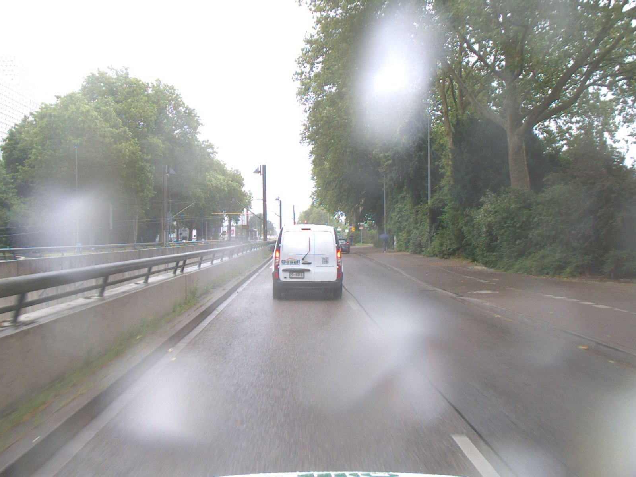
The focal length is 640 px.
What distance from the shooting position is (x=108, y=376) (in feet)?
20.7

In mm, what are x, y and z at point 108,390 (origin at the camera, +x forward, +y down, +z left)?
(5780, 1310, 1890)

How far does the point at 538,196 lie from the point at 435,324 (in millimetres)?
17461

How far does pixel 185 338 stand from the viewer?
31.7ft

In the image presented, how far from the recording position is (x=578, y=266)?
21.6 m

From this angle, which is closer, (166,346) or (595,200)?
(166,346)

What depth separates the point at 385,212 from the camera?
7108cm

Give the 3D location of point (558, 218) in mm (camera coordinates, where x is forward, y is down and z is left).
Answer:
(22426, -680, -8376)

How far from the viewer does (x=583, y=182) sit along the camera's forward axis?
21371 mm

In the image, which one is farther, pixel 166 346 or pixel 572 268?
pixel 572 268

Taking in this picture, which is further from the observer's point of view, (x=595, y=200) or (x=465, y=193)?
(x=465, y=193)

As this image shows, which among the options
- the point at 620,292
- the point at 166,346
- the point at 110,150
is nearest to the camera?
the point at 166,346

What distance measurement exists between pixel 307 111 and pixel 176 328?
58815 millimetres

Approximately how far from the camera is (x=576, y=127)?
3771 centimetres

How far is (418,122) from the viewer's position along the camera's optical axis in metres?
52.8

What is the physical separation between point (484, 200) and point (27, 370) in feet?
87.4

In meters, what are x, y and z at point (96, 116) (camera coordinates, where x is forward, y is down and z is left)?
(68.53, -12.46, 23.70)

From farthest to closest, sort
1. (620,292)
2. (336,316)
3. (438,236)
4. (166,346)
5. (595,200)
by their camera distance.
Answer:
(438,236) > (595,200) > (620,292) > (336,316) > (166,346)

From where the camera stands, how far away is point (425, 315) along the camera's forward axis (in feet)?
42.9

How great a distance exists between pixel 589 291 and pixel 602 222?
5.30 m

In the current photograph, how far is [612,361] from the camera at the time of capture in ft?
27.7

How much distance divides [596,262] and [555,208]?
2.79 metres

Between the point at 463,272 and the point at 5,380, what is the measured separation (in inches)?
916
